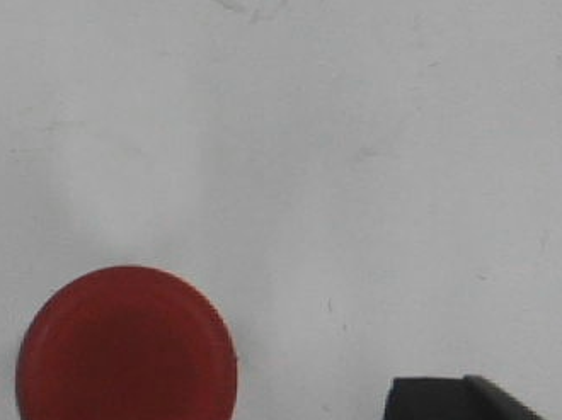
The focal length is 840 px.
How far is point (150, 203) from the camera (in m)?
0.23
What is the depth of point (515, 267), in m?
0.24
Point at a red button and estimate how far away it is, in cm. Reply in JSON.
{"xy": [126, 354], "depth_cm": 14.7}
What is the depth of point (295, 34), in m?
0.24
